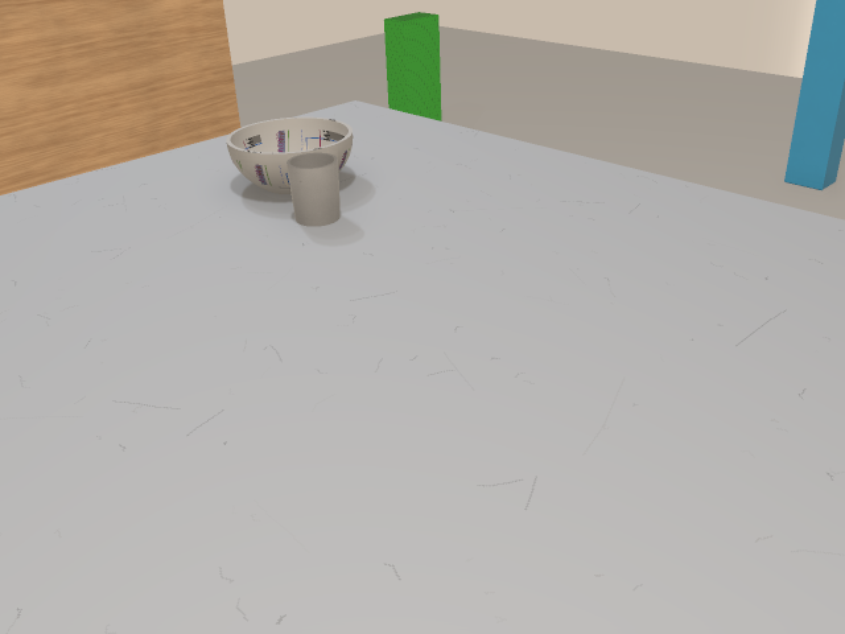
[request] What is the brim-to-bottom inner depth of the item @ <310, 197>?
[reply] 42 millimeters
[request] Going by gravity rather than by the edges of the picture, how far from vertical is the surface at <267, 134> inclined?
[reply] 11°
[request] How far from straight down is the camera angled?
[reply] 61°
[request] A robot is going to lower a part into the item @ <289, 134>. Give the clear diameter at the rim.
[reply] 95 millimeters
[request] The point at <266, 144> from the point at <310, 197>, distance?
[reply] 143 millimeters
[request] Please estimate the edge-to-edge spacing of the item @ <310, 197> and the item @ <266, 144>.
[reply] 15 millimeters
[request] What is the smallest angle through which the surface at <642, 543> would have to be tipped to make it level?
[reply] 0°
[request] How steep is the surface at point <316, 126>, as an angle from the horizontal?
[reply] 82°
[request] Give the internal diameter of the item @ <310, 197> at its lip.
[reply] 32 millimeters
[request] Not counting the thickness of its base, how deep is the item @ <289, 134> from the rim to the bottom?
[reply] 40 millimeters
